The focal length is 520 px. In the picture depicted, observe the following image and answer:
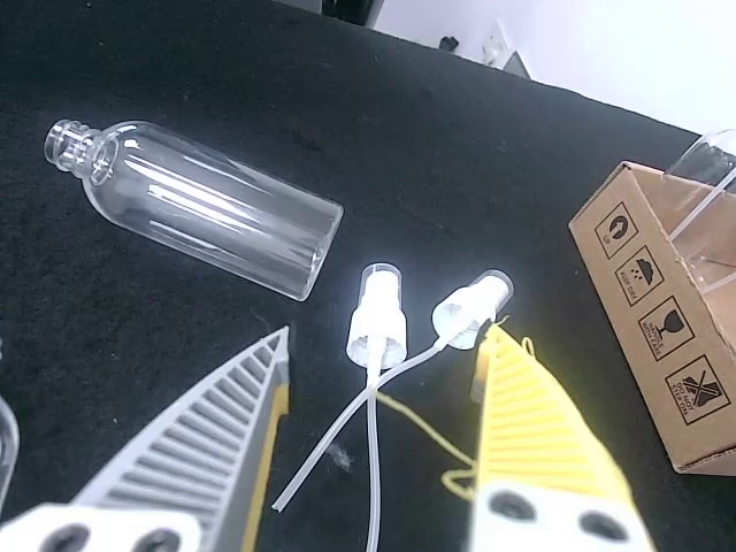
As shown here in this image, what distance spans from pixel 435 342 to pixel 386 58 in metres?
0.247

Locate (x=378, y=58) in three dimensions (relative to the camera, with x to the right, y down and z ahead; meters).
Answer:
(0.018, -0.158, 0.390)

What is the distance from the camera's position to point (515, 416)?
10.3 cm

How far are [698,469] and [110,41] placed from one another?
36.9 centimetres

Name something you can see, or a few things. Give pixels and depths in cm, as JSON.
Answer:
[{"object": "capless bottle", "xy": [196, 208], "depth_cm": 20.6}]

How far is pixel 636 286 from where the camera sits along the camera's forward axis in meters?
0.271

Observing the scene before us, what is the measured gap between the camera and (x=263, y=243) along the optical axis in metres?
0.203

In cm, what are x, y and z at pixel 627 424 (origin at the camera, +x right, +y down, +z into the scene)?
(12.6, 7.1, 24.3)

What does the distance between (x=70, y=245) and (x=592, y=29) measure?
1.226m

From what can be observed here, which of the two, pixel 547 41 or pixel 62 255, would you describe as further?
pixel 547 41

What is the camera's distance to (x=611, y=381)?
25.7cm

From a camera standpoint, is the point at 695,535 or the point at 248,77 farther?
the point at 248,77

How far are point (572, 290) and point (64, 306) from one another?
24.8cm

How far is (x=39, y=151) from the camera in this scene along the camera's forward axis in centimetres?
23.5

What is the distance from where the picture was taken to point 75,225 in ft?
0.711

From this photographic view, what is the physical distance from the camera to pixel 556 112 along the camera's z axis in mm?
424

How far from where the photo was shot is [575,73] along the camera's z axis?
1172mm

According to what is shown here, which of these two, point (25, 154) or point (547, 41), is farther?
point (547, 41)
